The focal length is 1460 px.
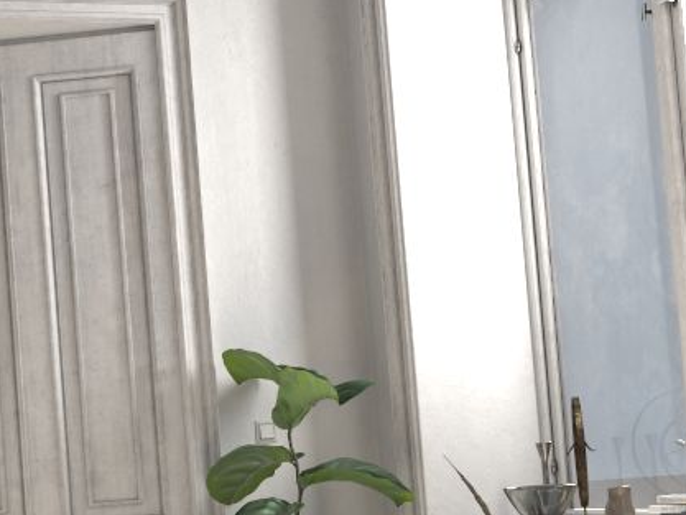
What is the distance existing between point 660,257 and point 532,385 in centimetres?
81

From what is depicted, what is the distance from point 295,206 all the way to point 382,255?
405 mm

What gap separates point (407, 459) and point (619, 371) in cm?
79

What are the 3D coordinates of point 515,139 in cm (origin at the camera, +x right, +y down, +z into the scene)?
(61, -41, 529)

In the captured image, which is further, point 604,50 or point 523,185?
point 523,185

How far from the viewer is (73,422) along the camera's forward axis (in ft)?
16.7

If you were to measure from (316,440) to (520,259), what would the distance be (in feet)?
3.17

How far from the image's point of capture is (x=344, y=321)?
5.34 metres

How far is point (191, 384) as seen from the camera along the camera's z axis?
507 cm

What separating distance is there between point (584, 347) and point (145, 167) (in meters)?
1.65

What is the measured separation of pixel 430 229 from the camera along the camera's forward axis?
5119 millimetres

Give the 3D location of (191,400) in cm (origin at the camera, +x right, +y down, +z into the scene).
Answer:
(-53, 50, 506)

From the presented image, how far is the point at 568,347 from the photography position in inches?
200

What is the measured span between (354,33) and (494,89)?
1.83 feet

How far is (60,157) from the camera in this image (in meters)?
5.22

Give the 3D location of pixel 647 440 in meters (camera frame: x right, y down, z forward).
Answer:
(0.96, 0.58, 4.64)

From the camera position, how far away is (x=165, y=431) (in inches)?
199

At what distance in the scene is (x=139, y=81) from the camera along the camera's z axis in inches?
206

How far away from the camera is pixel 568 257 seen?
5.06 m
